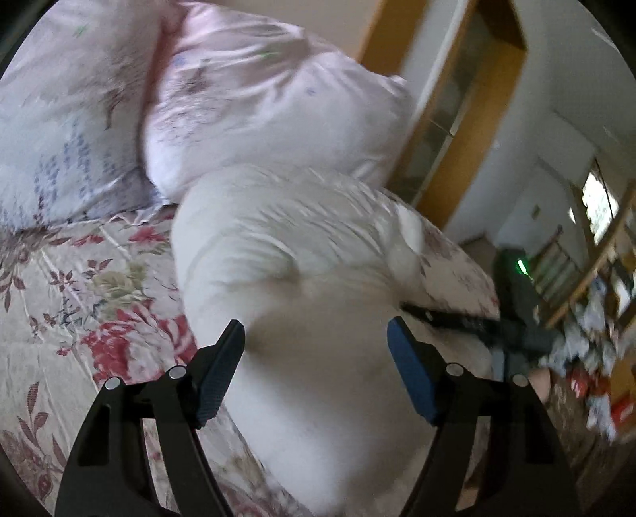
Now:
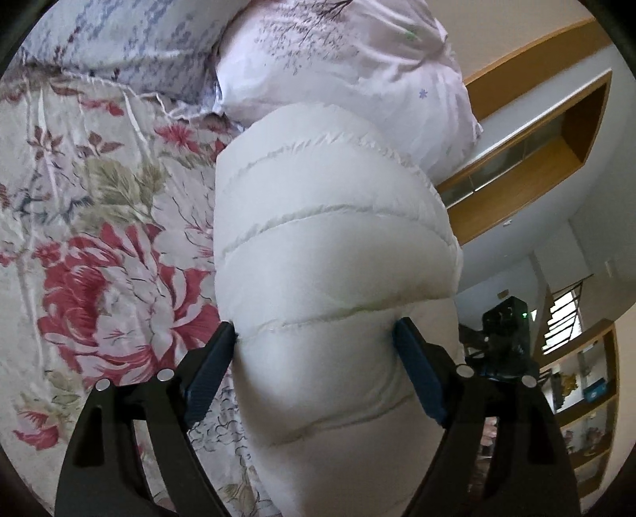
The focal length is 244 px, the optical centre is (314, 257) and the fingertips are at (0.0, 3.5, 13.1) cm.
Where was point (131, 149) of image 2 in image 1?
[118, 259]
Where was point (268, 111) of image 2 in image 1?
[193, 186]
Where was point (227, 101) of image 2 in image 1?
[167, 193]
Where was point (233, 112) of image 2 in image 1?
[176, 198]
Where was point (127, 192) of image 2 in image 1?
[125, 286]
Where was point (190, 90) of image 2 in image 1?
[141, 198]
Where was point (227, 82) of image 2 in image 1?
[159, 181]
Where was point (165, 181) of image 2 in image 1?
[146, 270]
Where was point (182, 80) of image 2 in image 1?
[131, 195]
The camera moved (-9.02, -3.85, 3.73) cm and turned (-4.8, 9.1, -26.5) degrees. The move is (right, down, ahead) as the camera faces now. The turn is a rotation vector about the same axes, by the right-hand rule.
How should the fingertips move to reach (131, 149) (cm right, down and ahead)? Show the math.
Match in image 1: (118, 259)
Lens distortion: too large to triangulate
Depth ≈ 13.7 cm
Right of the camera ≈ -14.4 cm
Down from the camera ≈ -8.5 cm
From the fingertips = (right, down, depth) − fingertips = (-14.4, -8.5, 13.7) − (0.0, 3.5, 13.1) = (-14.4, -12.0, 0.6) cm
Between the fingers? no
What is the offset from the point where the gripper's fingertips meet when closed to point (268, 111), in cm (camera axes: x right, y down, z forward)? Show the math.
Match in image 1: (193, 186)
Lens distortion: too large to triangulate
Depth ≈ 23.1 cm
Right of the camera ≈ -5.2 cm
Down from the camera ≈ -16.1 cm
From the fingertips = (right, down, depth) − fingertips = (-5.2, -16.1, 23.1) − (0.0, 3.5, 13.1) = (-5.2, -19.6, 10.0) cm
Between the fingers? no
